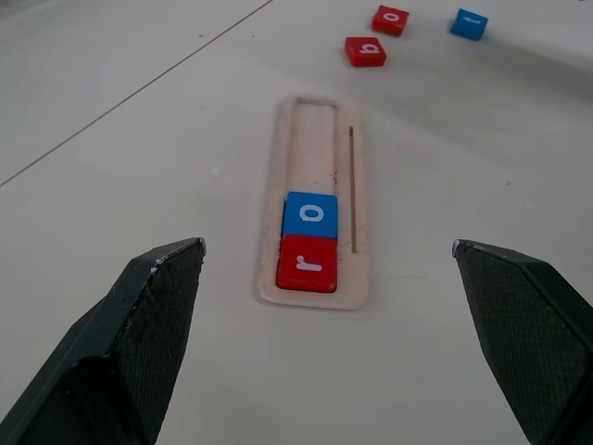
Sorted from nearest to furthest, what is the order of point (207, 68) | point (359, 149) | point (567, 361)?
point (567, 361) < point (359, 149) < point (207, 68)

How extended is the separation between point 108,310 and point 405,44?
0.350 m

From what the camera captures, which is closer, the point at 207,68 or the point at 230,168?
the point at 230,168

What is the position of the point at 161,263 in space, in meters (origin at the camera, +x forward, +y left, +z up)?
(0.074, 0.027, -0.008)

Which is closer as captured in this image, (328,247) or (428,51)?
(328,247)

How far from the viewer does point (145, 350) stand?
6.6 cm

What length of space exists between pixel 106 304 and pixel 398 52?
334mm

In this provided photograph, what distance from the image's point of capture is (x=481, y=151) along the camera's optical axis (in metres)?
0.261

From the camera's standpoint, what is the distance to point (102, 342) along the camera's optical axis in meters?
0.058

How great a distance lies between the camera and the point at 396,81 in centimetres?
29.9

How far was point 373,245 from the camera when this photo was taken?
0.210 meters

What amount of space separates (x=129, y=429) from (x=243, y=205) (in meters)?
0.158

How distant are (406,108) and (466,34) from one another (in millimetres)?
133

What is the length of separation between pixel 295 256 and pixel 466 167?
142mm

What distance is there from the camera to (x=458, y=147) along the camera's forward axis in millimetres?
261

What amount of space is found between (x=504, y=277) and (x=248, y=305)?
12.6 centimetres

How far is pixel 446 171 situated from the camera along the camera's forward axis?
24.7 cm

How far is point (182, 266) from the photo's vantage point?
0.278 feet

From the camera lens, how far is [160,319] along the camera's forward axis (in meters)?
0.072

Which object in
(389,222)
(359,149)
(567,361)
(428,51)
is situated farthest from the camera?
(428,51)

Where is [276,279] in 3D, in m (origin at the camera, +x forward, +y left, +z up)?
(0.189, 0.010, -0.028)

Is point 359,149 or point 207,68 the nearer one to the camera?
point 359,149

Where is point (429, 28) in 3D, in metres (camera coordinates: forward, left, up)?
(0.348, -0.129, 0.191)
